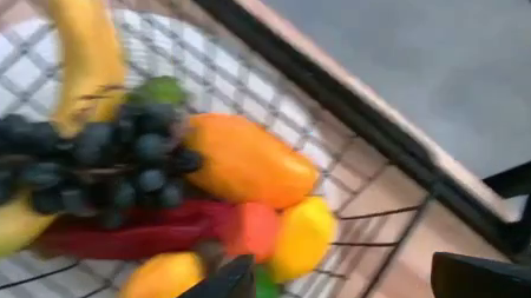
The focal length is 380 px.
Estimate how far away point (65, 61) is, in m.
0.250
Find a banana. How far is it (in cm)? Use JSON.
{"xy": [85, 44], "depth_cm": 25.1}
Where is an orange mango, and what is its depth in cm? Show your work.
Pixel: (250, 161)
Edges: (186, 133), (304, 196)
Span in pixels = √((304 - 186)² + (196 - 133)²) = 134 px
Real span ≈ 9.5 cm
Depth = focal length · real span / span in pixels = 380 · 9.5 / 134 = 26.9 cm
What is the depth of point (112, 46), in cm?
26.2
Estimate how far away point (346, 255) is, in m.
0.331
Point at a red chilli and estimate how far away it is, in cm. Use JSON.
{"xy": [138, 231], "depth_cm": 26.5}
